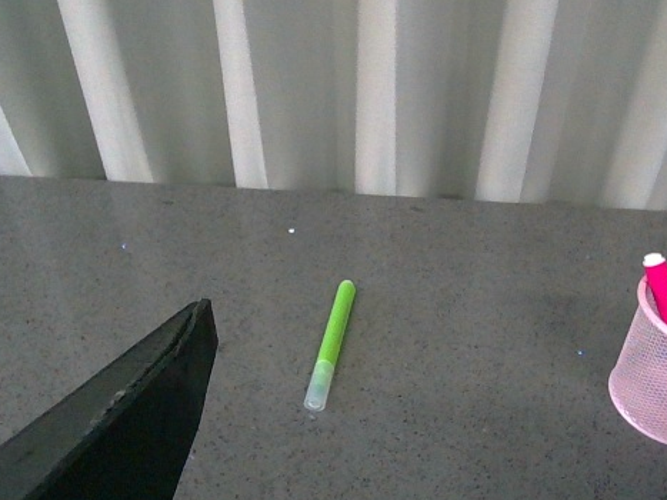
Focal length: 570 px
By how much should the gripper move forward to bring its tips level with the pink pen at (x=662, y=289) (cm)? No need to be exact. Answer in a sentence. The forward distance from the fingertips along the approach axis to the pink pen at (x=662, y=289) is 21 centimeters.
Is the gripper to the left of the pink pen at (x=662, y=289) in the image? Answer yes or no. Yes
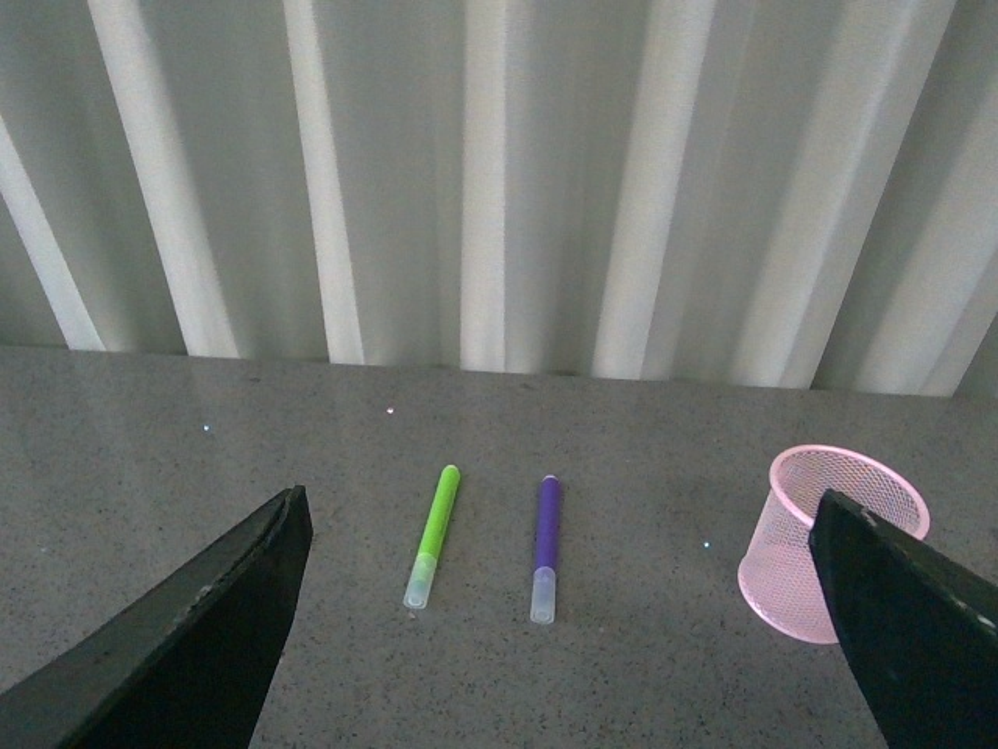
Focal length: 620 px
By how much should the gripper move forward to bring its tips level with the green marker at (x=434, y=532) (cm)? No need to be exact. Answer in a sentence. The forward distance from the fingertips along the approach axis to the green marker at (x=434, y=532) is 26 centimeters.
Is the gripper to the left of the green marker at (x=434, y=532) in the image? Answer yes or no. No
